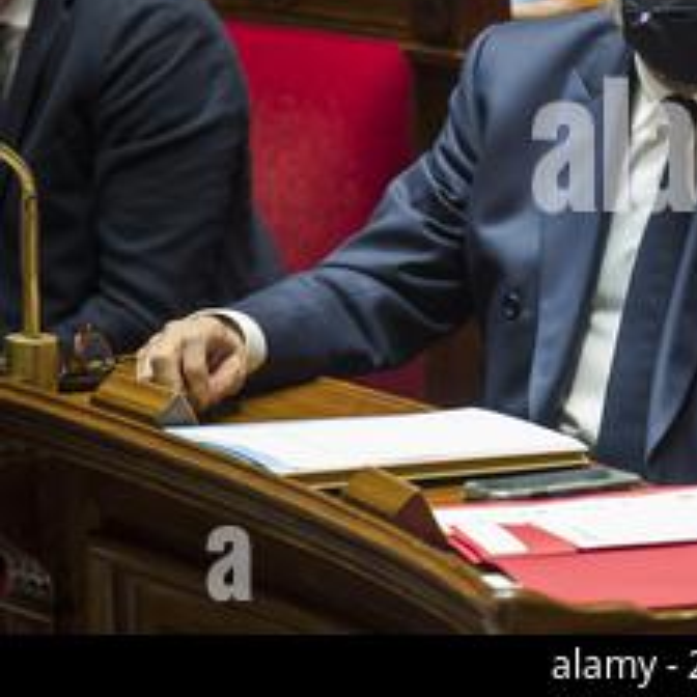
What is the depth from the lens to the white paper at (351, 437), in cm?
1288.3
